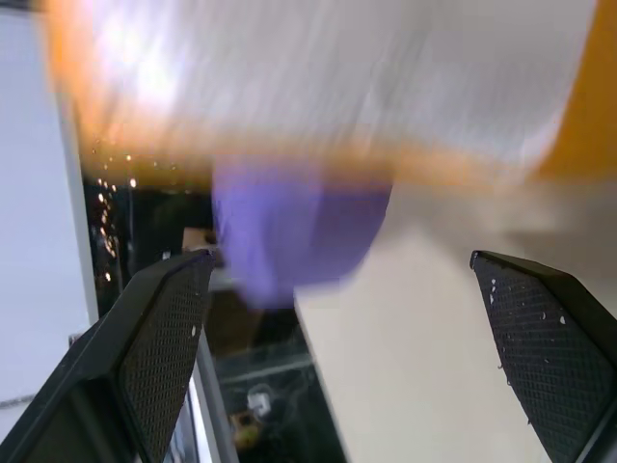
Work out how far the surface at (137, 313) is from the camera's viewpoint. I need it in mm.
66mm
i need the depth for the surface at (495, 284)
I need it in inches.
3.6in
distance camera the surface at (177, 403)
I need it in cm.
7.3cm
